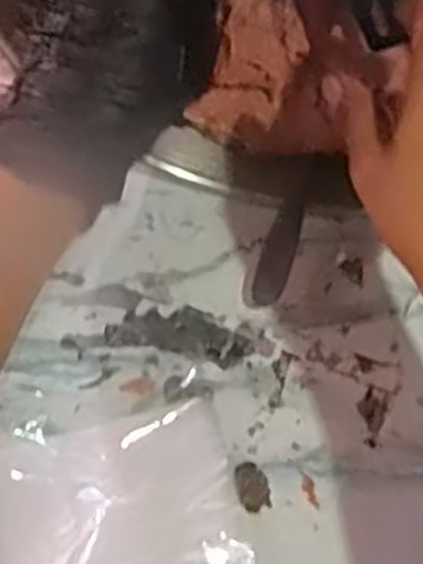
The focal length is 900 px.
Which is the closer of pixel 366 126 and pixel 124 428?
pixel 366 126

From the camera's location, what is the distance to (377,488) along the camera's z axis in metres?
0.48

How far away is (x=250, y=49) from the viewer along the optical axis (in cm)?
50.0

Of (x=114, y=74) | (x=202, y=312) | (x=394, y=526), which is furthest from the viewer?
(x=202, y=312)

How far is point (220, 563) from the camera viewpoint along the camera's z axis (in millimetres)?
464

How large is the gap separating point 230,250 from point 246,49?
11.5cm

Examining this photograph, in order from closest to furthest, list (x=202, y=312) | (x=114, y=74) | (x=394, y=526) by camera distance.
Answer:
(x=114, y=74), (x=394, y=526), (x=202, y=312)

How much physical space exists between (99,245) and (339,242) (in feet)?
0.47

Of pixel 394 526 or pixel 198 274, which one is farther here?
pixel 198 274

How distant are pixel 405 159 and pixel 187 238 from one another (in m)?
0.20

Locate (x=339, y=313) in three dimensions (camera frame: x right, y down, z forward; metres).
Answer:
(0.074, 0.019, 0.520)

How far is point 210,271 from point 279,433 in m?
0.10

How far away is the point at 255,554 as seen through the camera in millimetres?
470

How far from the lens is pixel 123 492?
0.48 m

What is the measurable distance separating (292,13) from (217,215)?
0.406 feet

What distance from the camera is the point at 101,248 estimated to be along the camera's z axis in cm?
54.1

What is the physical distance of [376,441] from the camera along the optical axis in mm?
492

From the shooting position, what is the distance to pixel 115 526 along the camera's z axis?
470mm

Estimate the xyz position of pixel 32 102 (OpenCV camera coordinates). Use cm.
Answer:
(-7.5, -7.5, 37.8)

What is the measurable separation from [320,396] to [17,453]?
0.17 metres

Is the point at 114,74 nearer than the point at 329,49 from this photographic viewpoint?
Yes

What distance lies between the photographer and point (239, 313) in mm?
522

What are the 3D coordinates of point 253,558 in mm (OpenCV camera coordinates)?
(22, 145, 468)
